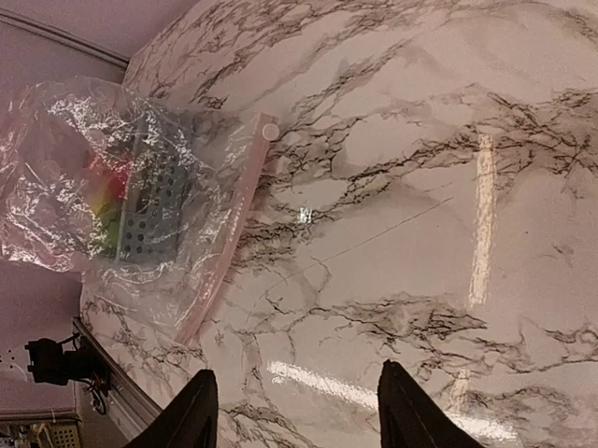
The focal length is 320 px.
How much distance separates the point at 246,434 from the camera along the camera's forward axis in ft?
0.89

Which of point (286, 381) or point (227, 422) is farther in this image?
point (227, 422)

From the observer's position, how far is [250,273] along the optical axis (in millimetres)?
300

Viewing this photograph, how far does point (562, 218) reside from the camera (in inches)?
5.76

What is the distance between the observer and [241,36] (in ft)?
1.26

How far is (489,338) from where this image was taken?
16.5 cm

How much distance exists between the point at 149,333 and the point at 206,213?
8.11 inches

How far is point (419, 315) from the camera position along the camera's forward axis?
0.20 metres

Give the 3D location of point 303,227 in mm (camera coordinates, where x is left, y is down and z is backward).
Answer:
(-10, 5, -270)

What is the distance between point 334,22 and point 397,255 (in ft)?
0.78

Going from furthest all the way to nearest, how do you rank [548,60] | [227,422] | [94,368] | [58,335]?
[58,335], [94,368], [227,422], [548,60]

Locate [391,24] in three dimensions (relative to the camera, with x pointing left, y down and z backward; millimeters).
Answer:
(-89, -176, -242)

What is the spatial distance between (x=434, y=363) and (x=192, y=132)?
376 millimetres

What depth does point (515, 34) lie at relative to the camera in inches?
6.73

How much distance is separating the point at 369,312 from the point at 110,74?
36.95 inches

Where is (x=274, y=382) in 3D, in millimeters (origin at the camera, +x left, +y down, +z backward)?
(15, 143, -262)

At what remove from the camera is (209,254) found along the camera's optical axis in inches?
13.42

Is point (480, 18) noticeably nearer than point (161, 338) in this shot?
Yes

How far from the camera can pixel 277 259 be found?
281 millimetres

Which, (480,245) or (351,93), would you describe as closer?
(480,245)

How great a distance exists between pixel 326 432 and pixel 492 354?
14.4 cm

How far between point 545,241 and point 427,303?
0.09 metres

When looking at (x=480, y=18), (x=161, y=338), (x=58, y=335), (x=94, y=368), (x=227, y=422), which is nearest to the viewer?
(x=480, y=18)
